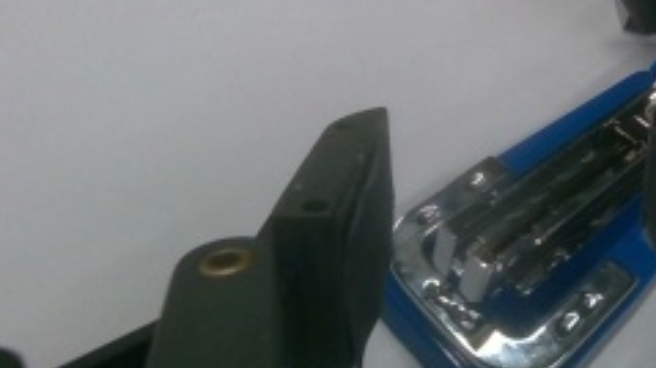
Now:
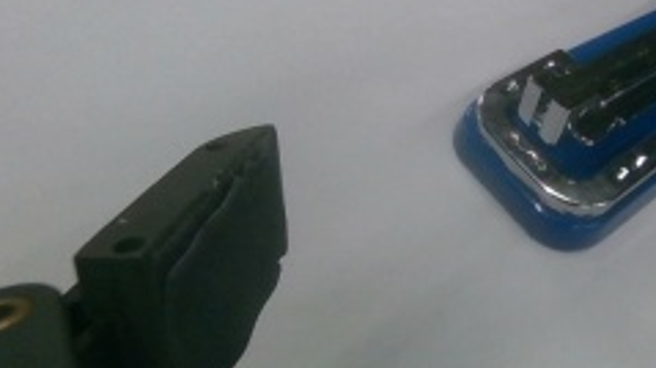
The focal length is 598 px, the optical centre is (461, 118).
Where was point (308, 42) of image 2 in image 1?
[191, 167]
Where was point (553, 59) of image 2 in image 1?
[482, 170]
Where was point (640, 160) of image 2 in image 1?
[592, 299]
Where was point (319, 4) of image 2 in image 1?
[209, 116]
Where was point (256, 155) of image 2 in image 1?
on the gripper
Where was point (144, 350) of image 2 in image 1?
on the gripper
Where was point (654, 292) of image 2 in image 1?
out of view
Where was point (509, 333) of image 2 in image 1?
out of view
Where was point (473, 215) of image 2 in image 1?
out of view
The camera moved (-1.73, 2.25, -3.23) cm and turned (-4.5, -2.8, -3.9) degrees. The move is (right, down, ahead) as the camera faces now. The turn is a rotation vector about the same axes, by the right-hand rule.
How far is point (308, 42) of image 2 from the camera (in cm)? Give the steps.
Match in image 1: (191, 167)
Lens distortion: small
Corrected for the turn = (191, 167) rotated by (4.5, 2.8, 3.9) degrees = (225, 102)
Shift in x = 225 − 308 = -83 px
Pixels from centre = 225 − 461 = -236 px
Depth = (focal length × move right − pixels from centre × move ahead) / shift = (598 × (-1.73) − (-236) × (-3.23)) / (-83) = (-1034.54 − 762.28) / (-83) = -1796.82 / (-83) = 21.6 cm
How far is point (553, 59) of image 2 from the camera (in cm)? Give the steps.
Match in image 1: (482, 170)
Lens distortion: small
Corrected for the turn = (482, 170) rotated by (4.5, 2.8, 3.9) degrees = (509, 125)
Shift in y = 125 − 59 = 66 px
Pixels from centre = 125 − 118 = 7 px
Depth = (focal length × move down − pixels from centre × move ahead) / shift = (598 × 2.25 − 7 × (-3.23)) / 66 = (1345.5 − (-22.61)) / 66 = 1368.11 / 66 = 20.7 cm
